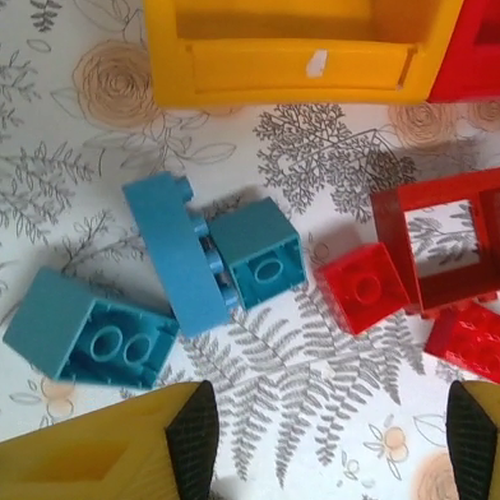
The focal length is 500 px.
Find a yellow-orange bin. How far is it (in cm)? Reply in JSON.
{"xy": [269, 8], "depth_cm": 23.8}
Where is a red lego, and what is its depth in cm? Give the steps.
Location: (473, 337)
Edge pixels: (462, 368), (487, 310)
Size in pixels = sqrt((487 - 462)**2 + (368 - 310)**2) = 63 px
Real size ~ 3.1 cm
Depth = focal length * real size / size in pixels = 500 * 3.1 / 63 = 24.6 cm
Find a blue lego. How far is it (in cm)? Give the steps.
Location: (84, 337)
Edge pixels: (18, 311), (162, 367)
Size in pixels = sqrt((162 - 18)**2 + (367 - 311)**2) = 155 px
Real size ~ 5.9 cm
Depth = focal length * real size / size in pixels = 500 * 5.9 / 155 = 19.0 cm
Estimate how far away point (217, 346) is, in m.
0.223
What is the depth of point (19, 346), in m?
0.181
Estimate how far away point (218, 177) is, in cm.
22.7
